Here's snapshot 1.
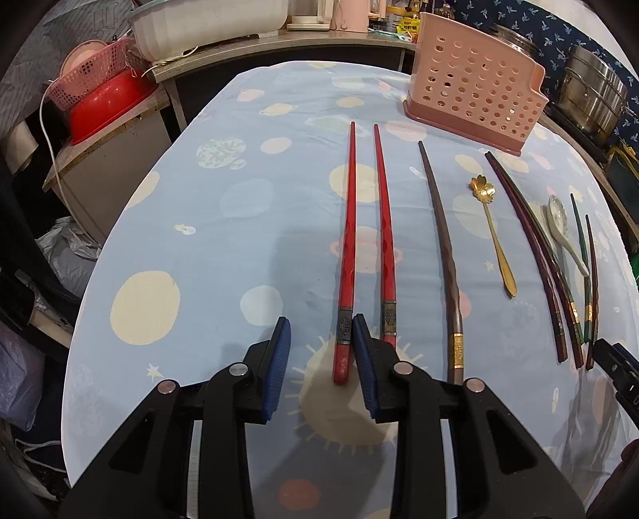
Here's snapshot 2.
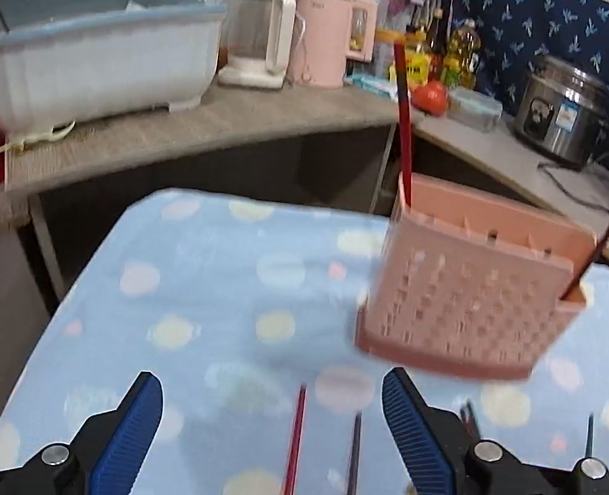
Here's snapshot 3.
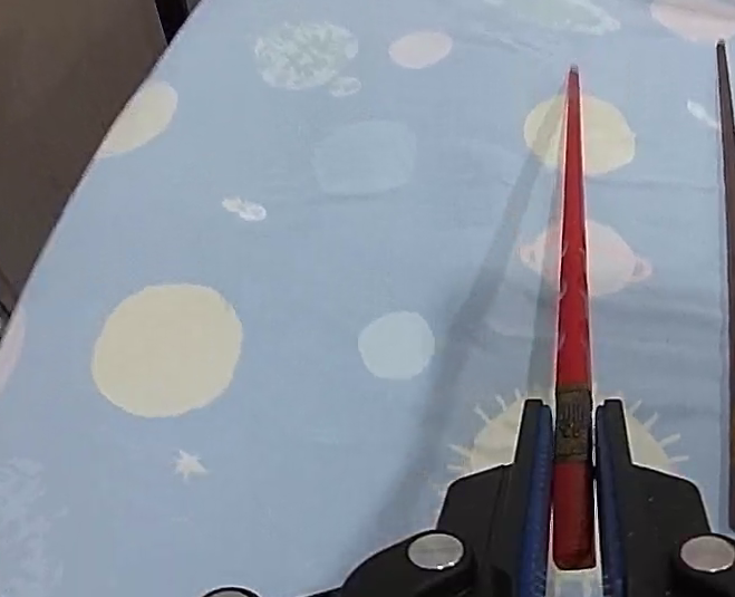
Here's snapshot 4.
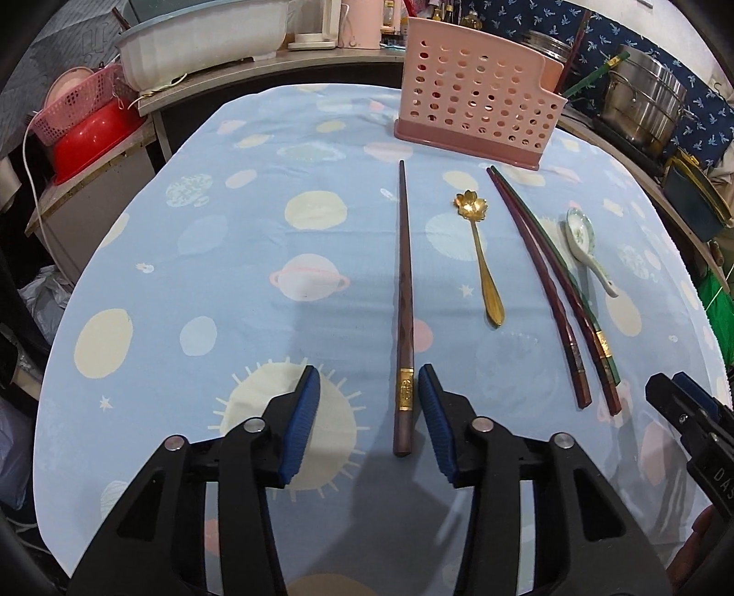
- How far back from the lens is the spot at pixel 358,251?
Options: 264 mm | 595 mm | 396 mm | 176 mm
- 176 mm
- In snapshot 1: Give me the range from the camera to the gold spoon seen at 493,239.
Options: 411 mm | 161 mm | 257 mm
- 161 mm
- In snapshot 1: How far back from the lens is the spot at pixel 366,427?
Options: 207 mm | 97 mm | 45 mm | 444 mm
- 97 mm
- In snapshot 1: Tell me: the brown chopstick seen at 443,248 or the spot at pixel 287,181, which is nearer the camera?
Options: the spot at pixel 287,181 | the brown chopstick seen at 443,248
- the brown chopstick seen at 443,248
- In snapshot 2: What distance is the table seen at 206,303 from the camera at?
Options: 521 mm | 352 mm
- 352 mm
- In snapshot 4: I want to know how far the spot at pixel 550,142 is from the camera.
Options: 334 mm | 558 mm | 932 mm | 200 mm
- 334 mm
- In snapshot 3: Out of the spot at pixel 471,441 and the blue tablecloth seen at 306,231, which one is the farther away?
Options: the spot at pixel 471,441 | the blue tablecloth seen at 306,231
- the blue tablecloth seen at 306,231
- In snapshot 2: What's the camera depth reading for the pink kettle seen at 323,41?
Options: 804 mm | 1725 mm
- 804 mm
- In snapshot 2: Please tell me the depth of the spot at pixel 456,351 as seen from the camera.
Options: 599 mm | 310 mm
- 310 mm
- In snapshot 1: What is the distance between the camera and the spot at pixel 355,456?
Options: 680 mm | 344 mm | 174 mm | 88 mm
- 88 mm
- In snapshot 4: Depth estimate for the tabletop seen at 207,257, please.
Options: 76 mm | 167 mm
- 167 mm
